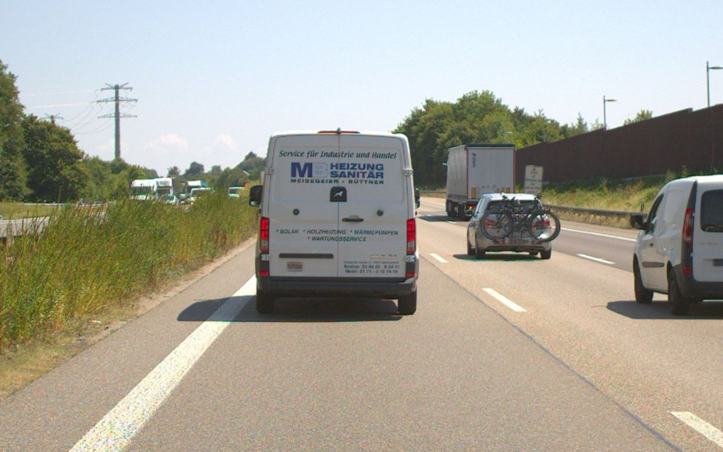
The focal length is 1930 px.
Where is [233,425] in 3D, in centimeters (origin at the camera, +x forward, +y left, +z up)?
(1262, 83, -130)

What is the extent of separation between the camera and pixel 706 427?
12815mm

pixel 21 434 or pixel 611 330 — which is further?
pixel 611 330

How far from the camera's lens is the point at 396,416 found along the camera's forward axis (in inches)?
520

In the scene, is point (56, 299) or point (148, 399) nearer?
point (148, 399)

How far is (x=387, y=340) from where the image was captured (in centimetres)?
2004

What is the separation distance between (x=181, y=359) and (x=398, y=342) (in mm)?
2841

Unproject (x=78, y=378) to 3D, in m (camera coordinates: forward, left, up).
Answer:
(15.68, 2.30, -1.23)

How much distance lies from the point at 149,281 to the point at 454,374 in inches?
454

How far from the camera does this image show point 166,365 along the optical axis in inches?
665

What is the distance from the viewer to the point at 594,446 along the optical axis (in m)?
11.8

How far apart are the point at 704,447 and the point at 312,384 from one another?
14.2 feet

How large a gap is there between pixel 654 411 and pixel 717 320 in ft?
33.6

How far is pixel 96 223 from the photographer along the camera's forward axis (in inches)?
946

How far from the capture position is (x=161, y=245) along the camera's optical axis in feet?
102

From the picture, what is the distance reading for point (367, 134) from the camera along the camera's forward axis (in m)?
22.3

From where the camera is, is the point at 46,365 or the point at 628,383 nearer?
the point at 628,383

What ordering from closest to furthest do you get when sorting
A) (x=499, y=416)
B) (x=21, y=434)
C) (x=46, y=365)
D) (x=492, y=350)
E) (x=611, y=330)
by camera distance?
1. (x=21, y=434)
2. (x=499, y=416)
3. (x=46, y=365)
4. (x=492, y=350)
5. (x=611, y=330)

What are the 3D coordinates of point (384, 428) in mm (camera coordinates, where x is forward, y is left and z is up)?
(12565, -148, -1305)

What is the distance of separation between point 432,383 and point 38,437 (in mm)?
4377

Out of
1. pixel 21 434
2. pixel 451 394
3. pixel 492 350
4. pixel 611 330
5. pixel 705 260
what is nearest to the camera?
pixel 21 434

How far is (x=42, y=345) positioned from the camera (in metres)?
18.5

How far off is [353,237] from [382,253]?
38 centimetres
